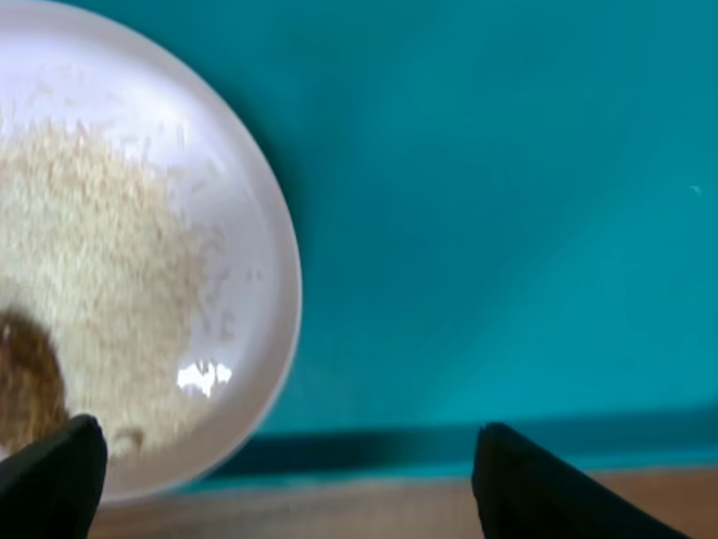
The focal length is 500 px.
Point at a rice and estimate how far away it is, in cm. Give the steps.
Position in the image: (72, 244)
Endpoints: (67, 408), (71, 130)
Apparent span = √((71 − 67)² + (408 − 130)²) = 278 px
Actual span ≈ 10.8 cm
Distance = focal length × actual span ÷ apparent span = 500 × 10.8 ÷ 278 = 19.4 cm
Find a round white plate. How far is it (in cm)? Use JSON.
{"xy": [25, 57], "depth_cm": 16.3}
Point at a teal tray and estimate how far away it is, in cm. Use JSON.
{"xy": [520, 135], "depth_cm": 17.7}
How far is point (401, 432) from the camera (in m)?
0.213
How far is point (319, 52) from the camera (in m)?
0.170
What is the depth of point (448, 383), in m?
0.206
